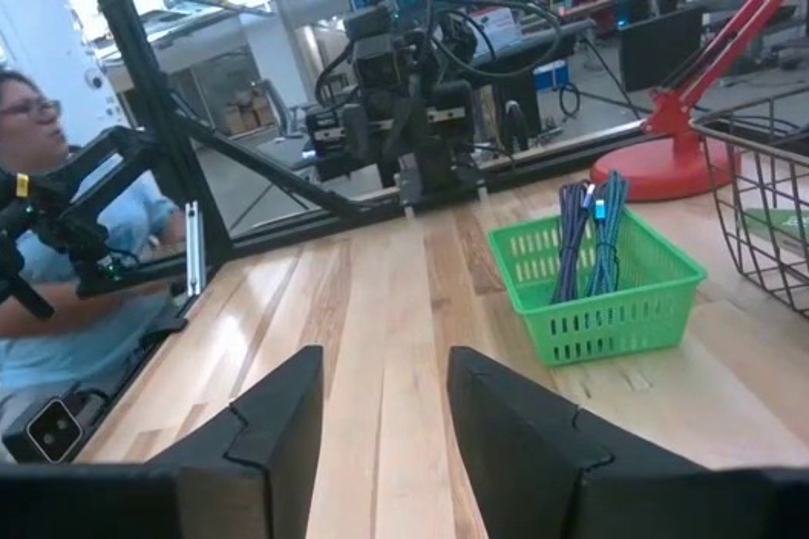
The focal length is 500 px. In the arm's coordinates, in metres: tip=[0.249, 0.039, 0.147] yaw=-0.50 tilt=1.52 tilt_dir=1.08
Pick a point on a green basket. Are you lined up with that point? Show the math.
Green basket: pixel (630, 320)
Going straight down, the gripper lands: below the picture
Offset right in the picture ≈ 0.144 m
Offset up in the picture ≈ 0.182 m
Picture right, in the arm's axes = (cos(yaw), sin(yaw)) = (cos(-0.50), sin(-0.50)) = (0.878, -0.479)
Picture up, in the arm's axes = (-sin(yaw), cos(yaw)) = (0.479, 0.878)
Move = offset right · picture right + offset up · picture up = 0.144 · (0.878, -0.479) + 0.182 · (0.479, 0.878) = (0.214, 0.091) m
New position = tip + move = (0.249, 0.039) + (0.214, 0.091) = (0.463, 0.130) m
Distance to move = √(0.214² + 0.091²) = 0.233 m
Lined up (within 0.02 m)? 0.233 ≥ 0.02, so no
